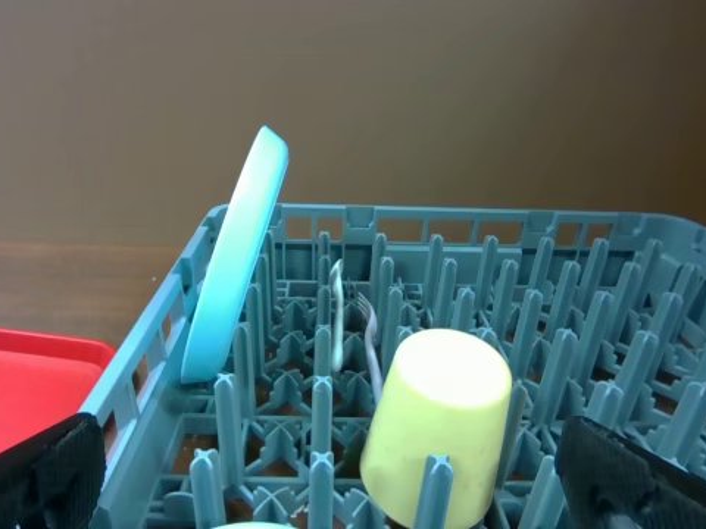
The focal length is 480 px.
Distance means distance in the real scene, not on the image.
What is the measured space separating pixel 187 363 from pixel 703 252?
466mm

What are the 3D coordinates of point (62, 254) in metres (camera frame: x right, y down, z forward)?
(-0.373, -0.012, 0.592)

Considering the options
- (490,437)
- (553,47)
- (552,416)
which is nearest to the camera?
(490,437)

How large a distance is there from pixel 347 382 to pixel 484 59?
0.401 meters

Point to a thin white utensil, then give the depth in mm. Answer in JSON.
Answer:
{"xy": [339, 296], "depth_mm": 438}

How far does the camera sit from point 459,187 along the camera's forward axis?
608 mm

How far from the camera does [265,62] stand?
0.535 metres

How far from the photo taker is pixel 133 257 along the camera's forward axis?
0.593m

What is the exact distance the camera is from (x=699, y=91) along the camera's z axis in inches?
22.42

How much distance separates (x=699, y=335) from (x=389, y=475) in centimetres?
36.1

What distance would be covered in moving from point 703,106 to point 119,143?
27.54 inches

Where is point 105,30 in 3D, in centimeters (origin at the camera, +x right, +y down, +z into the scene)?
(-27.6, -26.1, 51.4)

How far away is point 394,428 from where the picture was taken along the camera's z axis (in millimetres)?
237

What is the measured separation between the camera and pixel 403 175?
59.9 centimetres

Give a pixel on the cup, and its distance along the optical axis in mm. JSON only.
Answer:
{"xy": [439, 419], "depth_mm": 220}

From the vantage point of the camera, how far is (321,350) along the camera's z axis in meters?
0.371

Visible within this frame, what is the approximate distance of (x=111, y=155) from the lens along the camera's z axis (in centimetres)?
57.4

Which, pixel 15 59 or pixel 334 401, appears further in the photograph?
pixel 15 59

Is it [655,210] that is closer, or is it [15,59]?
[15,59]
